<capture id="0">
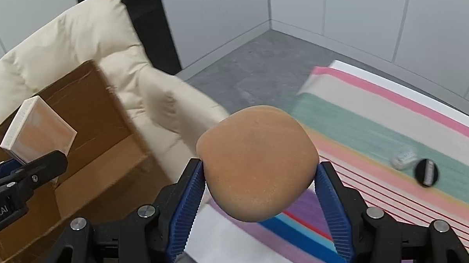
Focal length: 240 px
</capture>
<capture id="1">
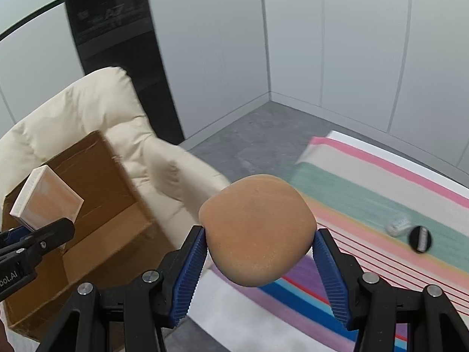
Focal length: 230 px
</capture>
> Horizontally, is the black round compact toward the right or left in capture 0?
right
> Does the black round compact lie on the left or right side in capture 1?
right
